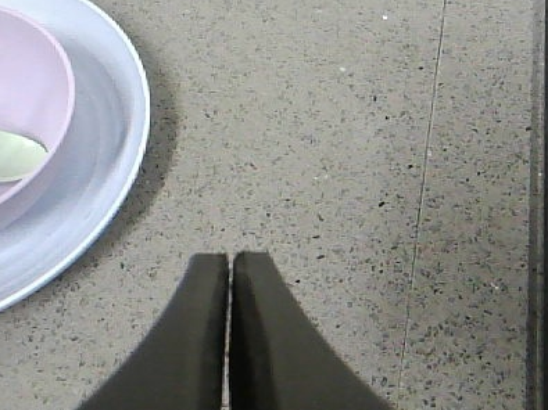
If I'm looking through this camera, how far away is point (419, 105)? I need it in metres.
0.399 metres or so.
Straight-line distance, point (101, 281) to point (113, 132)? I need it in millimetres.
Approximately 81 millimetres.
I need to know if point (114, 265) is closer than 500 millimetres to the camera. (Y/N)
Y
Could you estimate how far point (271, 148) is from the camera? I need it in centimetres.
The camera is 38.0 centimetres from point (271, 148).
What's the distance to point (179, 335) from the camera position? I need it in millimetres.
About 90 millimetres.
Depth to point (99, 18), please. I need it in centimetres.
39.2 centimetres, roughly.
